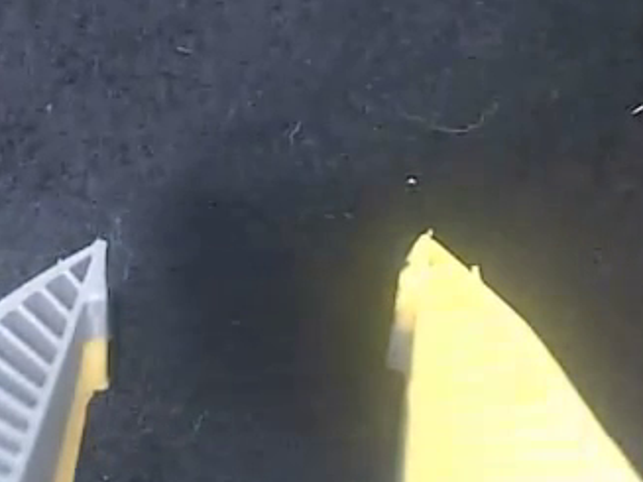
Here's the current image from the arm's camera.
<question>Tell me: the spot at x=449, y=215 or the spot at x=56, y=473, which is nearer the camera?</question>
<answer>the spot at x=56, y=473</answer>
<question>Check: the spot at x=8, y=437 nearer than 4 cm to camera? (yes/no)</question>
<answer>no</answer>
<question>I need the actual distance from the spot at x=56, y=473 to the spot at x=297, y=301, not the on-screen one. Measure in cm.</question>
<answer>5.4 cm</answer>
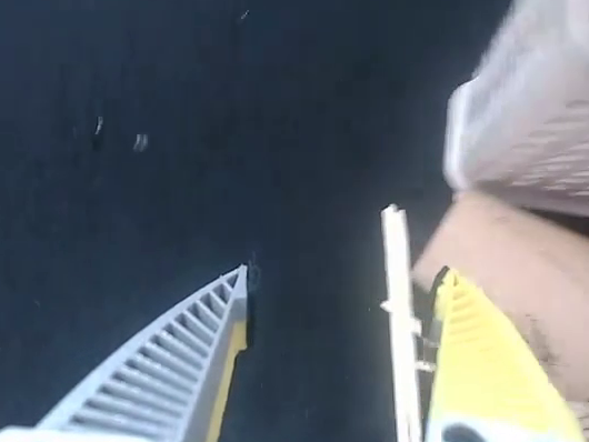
<question>Check: the spot at x=97, y=248 nearer than 20 cm to camera? (yes/no)</question>
<answer>no</answer>
<question>I need the actual distance from the spot at x=425, y=152 to the spot at x=139, y=393, not the on-screen one. Measure in cm.</question>
<answer>23.3 cm</answer>
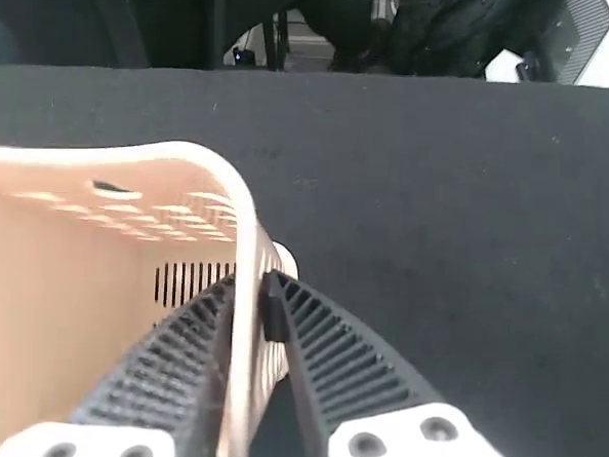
<question>Check: the spot at x=139, y=136 nearer than 60 cm to camera? (yes/no)</question>
<answer>yes</answer>
<question>I need the actual distance from the spot at x=555, y=257 to the spot at x=139, y=136, not the on-screen one. Measure in cm.</question>
<answer>27.0 cm</answer>
